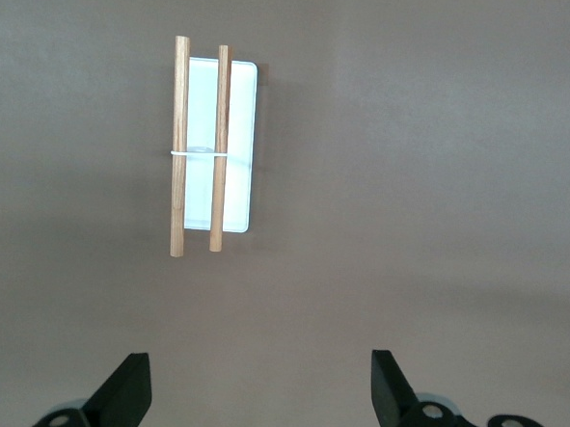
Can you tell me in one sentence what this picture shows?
A pale, rounded rectangular object with two wooden rods across it lies on a plain brownish-grey surface, with two black gripper fingers at the bottom edge of the view.
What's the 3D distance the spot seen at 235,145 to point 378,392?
17.2 in
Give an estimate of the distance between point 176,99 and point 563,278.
24.7 in
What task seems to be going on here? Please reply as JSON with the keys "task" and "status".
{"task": "possibly reaching for or placing the object with two wooden rods", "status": "gripper open, not holding anything"}
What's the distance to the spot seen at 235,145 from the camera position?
20.9 in
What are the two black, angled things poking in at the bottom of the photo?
The gripper's fingers
